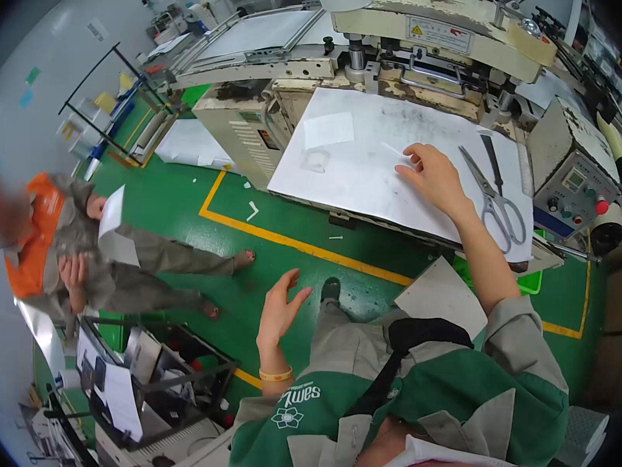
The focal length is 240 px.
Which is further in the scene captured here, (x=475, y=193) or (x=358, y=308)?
(x=358, y=308)

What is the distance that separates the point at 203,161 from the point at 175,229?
611 mm

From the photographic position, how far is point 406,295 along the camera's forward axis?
94.2cm

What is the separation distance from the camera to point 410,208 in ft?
1.222

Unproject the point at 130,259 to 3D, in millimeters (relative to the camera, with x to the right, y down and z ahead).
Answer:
(-550, 77, 577)

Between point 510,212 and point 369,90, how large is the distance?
0.393 m

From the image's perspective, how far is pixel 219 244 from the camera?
150.4 centimetres

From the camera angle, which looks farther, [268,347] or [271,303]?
[271,303]

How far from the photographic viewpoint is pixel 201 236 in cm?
157.4

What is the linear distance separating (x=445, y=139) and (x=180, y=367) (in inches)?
50.18

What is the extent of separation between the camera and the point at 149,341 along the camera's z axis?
87.3 cm

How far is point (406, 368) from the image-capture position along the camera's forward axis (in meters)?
0.251

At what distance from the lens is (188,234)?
1.635 m

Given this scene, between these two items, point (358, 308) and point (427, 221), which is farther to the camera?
point (358, 308)

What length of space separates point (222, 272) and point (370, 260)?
86.2 centimetres

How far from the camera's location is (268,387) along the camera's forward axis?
338 millimetres

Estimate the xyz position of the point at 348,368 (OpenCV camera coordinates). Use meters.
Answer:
(0.047, 0.164, 0.256)

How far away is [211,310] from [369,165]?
4.318 feet

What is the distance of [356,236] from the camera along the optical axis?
4.293 feet

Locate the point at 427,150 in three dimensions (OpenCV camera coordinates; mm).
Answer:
(184, -131, 330)

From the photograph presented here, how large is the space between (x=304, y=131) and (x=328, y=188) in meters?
0.149
